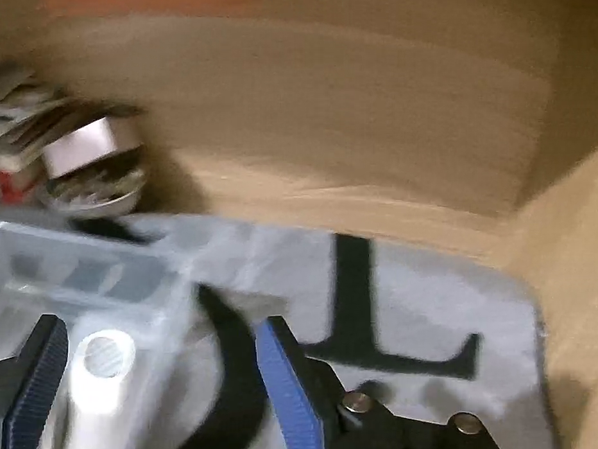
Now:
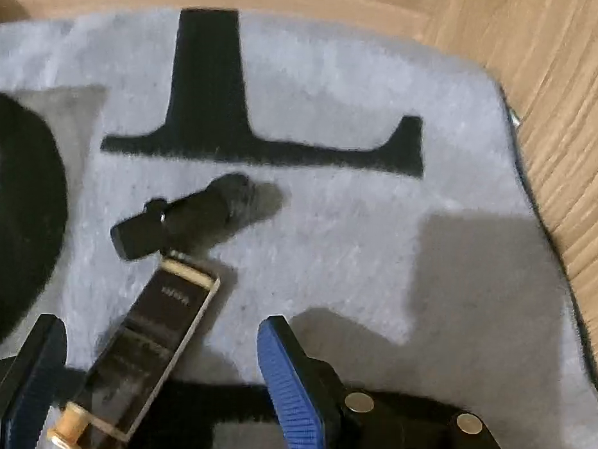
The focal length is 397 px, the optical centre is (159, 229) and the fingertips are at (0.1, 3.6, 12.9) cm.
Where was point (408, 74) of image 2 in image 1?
[479, 300]
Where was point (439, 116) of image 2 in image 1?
[493, 333]
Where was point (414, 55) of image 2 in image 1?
[486, 285]
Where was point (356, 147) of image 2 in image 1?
[439, 359]
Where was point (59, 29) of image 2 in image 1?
[244, 232]
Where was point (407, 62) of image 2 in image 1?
[480, 292]
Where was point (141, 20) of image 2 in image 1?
[307, 240]
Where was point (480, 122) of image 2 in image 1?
[519, 335]
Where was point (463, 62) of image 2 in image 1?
[517, 286]
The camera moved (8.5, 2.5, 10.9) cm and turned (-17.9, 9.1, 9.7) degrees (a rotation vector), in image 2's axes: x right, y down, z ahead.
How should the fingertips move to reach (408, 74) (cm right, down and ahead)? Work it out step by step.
In image 1: (479, 300)
Lens distortion: too large to triangulate
Depth by eye: about 19.9 cm
Right of the camera: about 15.6 cm
Down from the camera: about -9.7 cm
Offset = (right, down, depth) - fingertips = (15.6, -9.7, 19.9) - (0.1, 3.6, 12.9) = (15.5, -13.3, 7.0) cm
If I closed now, would that point be between the fingertips? no
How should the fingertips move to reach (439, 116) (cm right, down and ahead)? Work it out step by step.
In image 1: (493, 333)
Lens distortion: too large to triangulate
Depth by eye: about 18.6 cm
Right of the camera: about 16.7 cm
Down from the camera: about -6.7 cm
Offset = (right, down, depth) - fingertips = (16.7, -6.7, 18.6) - (0.1, 3.6, 12.9) = (16.6, -10.3, 5.7) cm
If I closed now, would that point be between the fingertips? no
